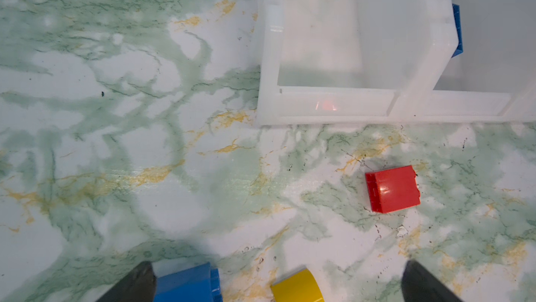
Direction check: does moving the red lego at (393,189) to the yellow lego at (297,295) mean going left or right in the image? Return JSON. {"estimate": "left"}
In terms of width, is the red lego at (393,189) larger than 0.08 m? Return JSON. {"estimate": false}
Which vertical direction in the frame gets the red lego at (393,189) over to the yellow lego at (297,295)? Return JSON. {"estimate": "down"}
